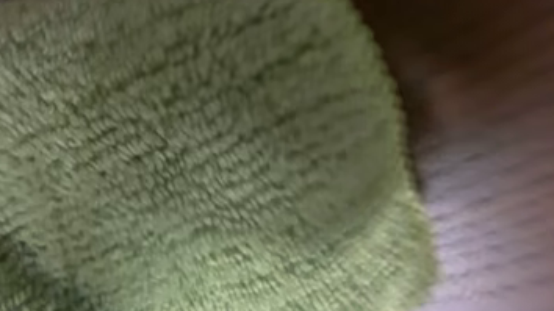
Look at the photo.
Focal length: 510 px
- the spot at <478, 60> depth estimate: 10.2 centimetres
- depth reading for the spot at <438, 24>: 10.1 centimetres
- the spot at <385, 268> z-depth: 11.4 centimetres
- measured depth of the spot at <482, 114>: 10.7 centimetres
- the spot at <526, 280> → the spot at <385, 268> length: 3.6 centimetres
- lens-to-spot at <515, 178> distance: 11.2 centimetres
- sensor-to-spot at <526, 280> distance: 12.2 centimetres
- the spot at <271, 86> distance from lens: 9.8 centimetres
